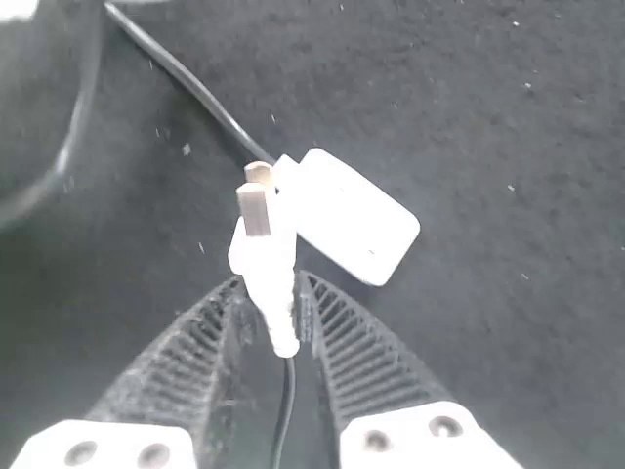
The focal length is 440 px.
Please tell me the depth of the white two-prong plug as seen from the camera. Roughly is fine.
Approximately 113 millimeters.
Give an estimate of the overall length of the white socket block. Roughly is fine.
Approximately 50 millimeters.
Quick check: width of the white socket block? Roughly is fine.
Approximately 32 millimeters.
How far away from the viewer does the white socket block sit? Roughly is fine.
Approximately 162 millimeters.
